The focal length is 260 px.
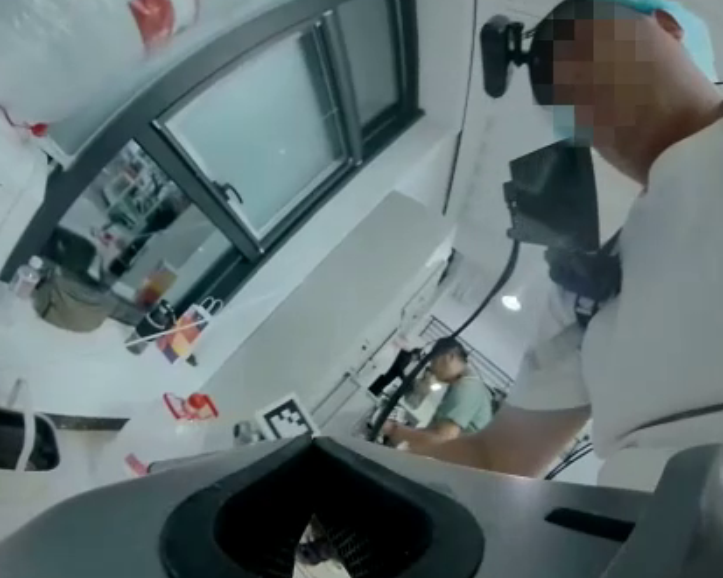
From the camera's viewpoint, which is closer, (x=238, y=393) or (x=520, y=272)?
(x=238, y=393)

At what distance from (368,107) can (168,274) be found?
4.900 ft

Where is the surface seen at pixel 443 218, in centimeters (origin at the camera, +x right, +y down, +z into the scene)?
(40.7, -34.6, 130.3)

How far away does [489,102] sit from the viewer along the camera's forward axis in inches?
60.83

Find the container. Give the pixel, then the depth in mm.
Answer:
(189, 407), 669 mm

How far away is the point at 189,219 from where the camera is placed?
3.504 feet

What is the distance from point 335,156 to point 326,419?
1546 mm

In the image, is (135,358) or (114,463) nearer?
(114,463)

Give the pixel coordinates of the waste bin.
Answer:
[6,440]

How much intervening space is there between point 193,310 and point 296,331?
475mm

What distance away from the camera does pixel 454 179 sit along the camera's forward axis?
2.049 metres

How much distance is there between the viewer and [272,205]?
4.094ft

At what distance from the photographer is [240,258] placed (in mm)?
1294

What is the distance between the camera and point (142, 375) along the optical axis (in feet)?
2.449

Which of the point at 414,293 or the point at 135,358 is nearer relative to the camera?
the point at 135,358

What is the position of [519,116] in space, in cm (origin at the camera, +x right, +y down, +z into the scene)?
(105.1, -109.7, 150.2)

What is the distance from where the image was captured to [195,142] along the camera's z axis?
76.6 centimetres

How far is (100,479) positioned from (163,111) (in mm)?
1240

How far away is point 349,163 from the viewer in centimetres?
142.1
